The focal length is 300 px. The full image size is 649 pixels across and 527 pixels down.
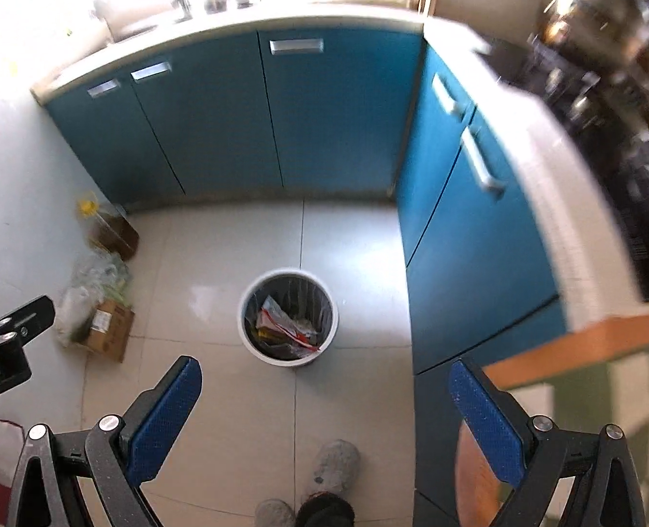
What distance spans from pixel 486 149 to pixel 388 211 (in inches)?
31.45

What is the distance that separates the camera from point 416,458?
687 mm

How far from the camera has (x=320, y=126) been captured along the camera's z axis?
2.742ft

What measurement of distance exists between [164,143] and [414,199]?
816 mm

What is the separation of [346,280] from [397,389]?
41.0 cm

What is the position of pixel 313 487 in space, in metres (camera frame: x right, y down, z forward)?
(-0.034, 0.667, 0.711)

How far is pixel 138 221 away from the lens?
1.197 meters

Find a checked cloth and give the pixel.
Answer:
(626,381)

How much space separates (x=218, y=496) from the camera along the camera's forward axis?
70.4cm

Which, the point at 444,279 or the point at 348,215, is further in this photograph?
the point at 348,215

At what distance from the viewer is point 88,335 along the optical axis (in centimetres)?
78.8

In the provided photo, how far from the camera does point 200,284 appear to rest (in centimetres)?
104.9

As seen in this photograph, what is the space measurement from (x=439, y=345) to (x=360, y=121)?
0.650 meters

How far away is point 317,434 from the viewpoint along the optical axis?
808mm

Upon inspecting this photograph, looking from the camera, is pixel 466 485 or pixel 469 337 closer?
pixel 466 485

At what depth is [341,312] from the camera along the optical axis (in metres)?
0.994

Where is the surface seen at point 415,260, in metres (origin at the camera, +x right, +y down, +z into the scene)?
(0.256, -0.008, 0.822)
